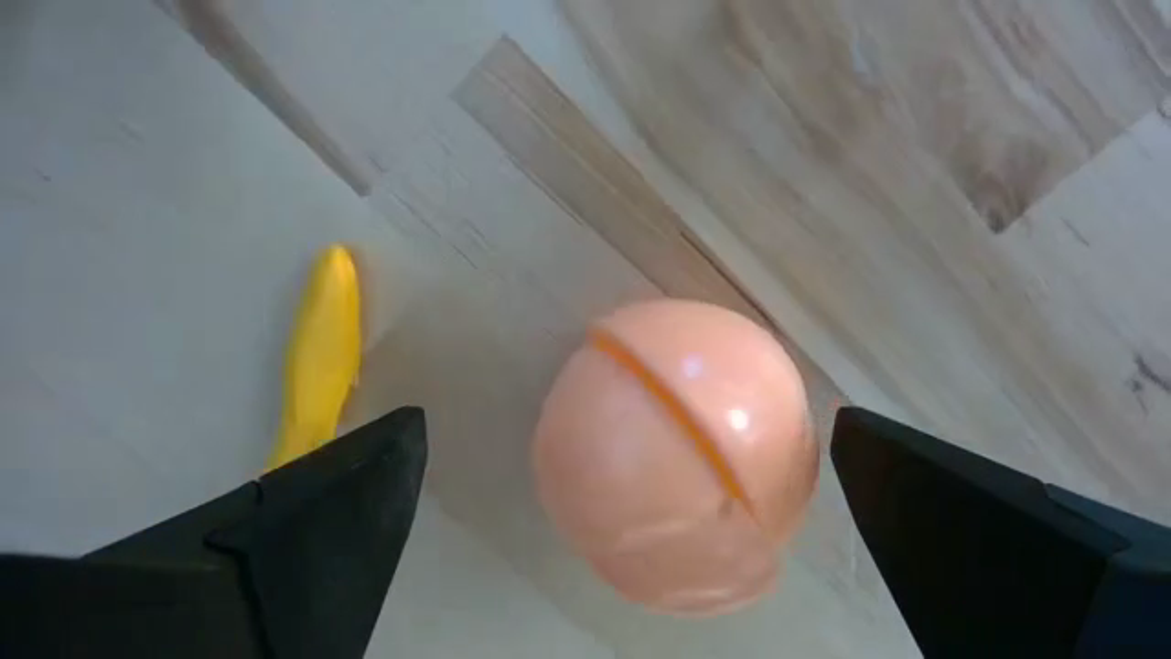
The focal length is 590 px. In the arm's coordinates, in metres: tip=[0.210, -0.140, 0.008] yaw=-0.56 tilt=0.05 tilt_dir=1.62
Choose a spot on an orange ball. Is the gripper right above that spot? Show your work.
Orange ball: pixel (676, 454)
Going straight down, the gripper lands at: (645, 438)
Gap right in the picture ≈ 0.004 m
Gap up in the picture ≈ 0.006 m, after correcting for the viewing angle (in raw pixels, the point is below the landing spot)
Picture right, in the arm's axes = (cos(yaw), sin(yaw)) = (cos(-0.56), sin(-0.56)) = (0.847, -0.531)
Picture up, in the arm's axes = (-sin(yaw), cos(yaw)) = (0.531, 0.847)
Move = gap right * picture right + gap up * picture up = 0.004 * (0.847, -0.531) + 0.006 * (0.531, 0.847) = (0.007, 0.003) m
Goal = tip + move = (0.210, -0.140) + (0.007, 0.003) = (0.217, -0.137) m
Distance to move = sqrt(0.007^2 + 0.003^2) = 0.008 m
Lined up (within 0.02 m)? 0.008 < 0.02, so yes
